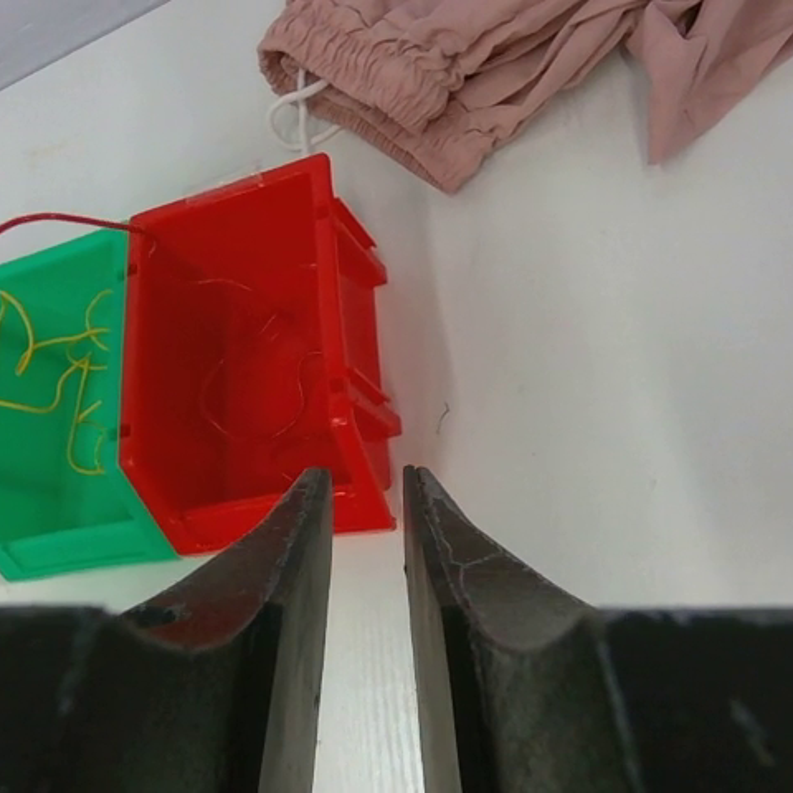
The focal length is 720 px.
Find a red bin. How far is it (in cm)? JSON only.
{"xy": [255, 403], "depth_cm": 41.2}
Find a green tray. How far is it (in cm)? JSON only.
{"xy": [47, 508], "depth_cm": 43.5}
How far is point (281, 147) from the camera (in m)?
0.47
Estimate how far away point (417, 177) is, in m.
0.42
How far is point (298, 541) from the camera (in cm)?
10.0
